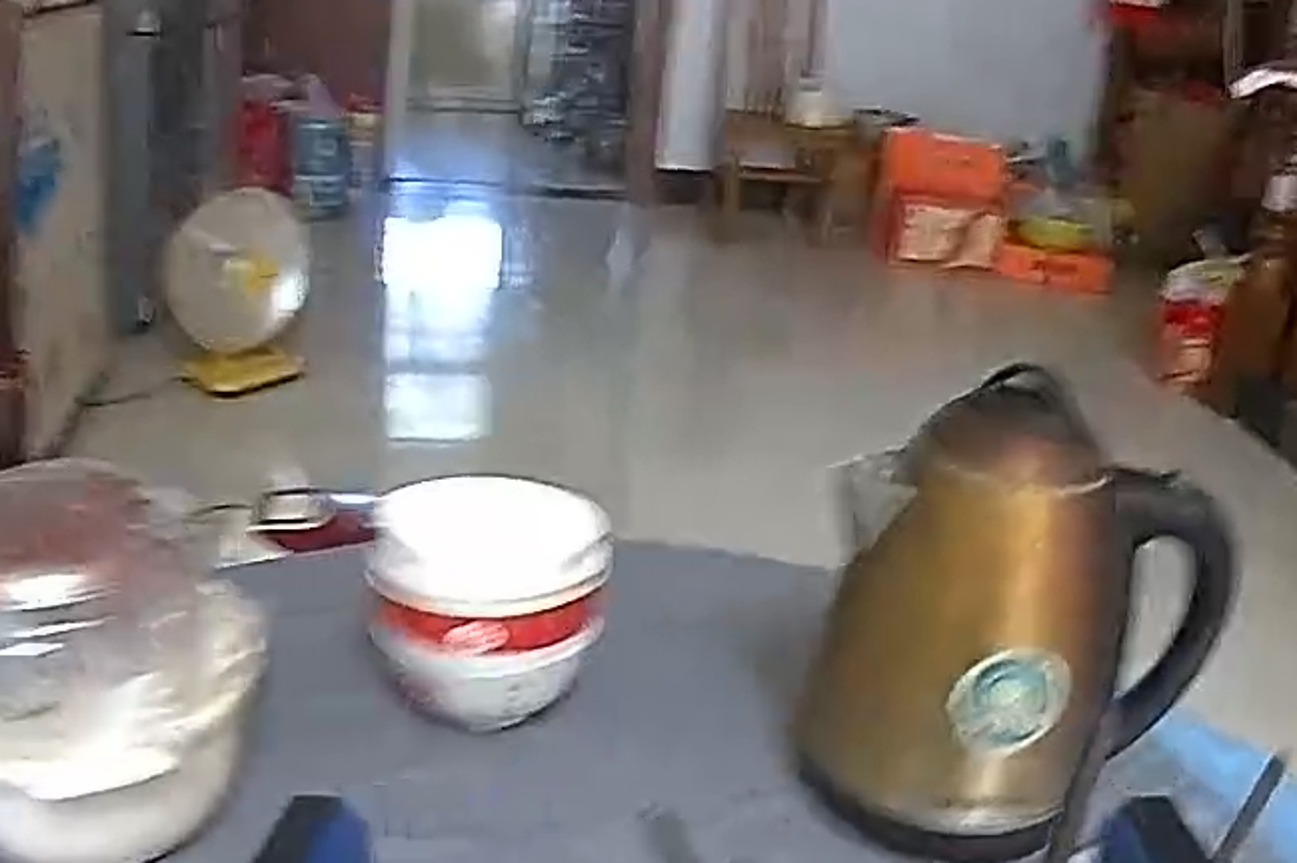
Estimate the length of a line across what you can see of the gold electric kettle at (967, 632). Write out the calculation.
Real span: about 21.8 cm
Endpoints: (819, 797), (1116, 468)
Apparent span = sqrt((1116 - 819)^2 + (797 - 468)^2) = 443 px
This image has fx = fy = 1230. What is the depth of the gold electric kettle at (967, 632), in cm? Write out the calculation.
Depth = focal length * real span / apparent span = 1230 * 21.8 / 443 = 60.5 cm
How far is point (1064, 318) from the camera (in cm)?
393.0
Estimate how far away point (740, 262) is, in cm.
402.7
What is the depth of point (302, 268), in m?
2.627
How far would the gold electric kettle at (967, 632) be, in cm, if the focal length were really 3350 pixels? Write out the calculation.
Depth = focal length * real span / apparent span = 3350 * 21.8 / 443 = 164.9 cm
